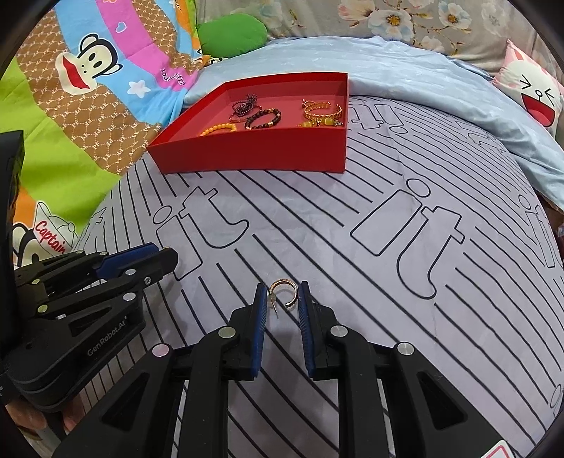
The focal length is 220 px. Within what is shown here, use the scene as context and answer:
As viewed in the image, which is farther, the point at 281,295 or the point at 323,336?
the point at 281,295

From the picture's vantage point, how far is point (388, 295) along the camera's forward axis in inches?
5.08

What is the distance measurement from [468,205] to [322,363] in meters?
0.203

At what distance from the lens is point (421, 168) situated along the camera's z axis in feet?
0.620

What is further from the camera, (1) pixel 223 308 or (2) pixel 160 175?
(2) pixel 160 175

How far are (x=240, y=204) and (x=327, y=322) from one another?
0.142 meters

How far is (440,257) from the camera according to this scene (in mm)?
134

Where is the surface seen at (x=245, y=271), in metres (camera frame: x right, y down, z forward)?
(-0.028, 0.025, 0.158)

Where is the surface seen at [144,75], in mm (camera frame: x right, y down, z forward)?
(-349, -408, 349)

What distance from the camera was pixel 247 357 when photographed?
69 millimetres

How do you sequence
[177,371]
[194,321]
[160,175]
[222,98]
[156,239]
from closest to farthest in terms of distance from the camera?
[177,371] → [194,321] → [156,239] → [160,175] → [222,98]

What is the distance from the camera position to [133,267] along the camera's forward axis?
11.3cm

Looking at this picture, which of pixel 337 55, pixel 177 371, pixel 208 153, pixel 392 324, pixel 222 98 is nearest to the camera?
pixel 177 371

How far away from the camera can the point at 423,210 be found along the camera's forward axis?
16.1 cm

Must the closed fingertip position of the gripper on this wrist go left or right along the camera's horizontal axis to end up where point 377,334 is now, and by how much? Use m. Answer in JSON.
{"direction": "right", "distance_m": 0.057}

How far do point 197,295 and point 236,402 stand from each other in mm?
84

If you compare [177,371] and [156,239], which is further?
[156,239]

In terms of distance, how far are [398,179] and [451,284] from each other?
110mm

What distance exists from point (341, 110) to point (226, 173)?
18.5 cm

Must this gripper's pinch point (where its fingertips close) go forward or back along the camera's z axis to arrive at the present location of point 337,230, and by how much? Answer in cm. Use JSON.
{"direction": "forward", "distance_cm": 3.5}

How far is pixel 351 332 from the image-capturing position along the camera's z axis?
0.247ft

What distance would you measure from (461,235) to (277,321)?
0.165m

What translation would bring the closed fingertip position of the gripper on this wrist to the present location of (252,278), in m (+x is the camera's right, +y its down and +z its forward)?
(-0.023, -0.007, 0.024)

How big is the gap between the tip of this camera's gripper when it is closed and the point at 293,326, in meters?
0.020

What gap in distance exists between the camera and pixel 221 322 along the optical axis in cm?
13.8

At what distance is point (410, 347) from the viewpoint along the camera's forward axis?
2.50 inches

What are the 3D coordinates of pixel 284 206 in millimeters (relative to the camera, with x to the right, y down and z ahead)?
(1, -27, 187)
